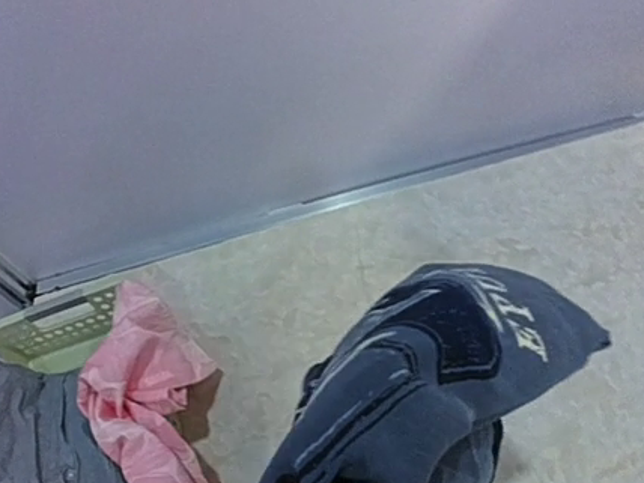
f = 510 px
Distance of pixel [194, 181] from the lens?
about 55.1 cm
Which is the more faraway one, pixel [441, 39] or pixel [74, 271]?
pixel [74, 271]
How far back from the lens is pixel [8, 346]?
about 50.5 cm
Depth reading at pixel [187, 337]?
about 49.8 cm
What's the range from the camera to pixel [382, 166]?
about 60.1 cm
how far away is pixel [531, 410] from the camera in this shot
about 44.0 cm
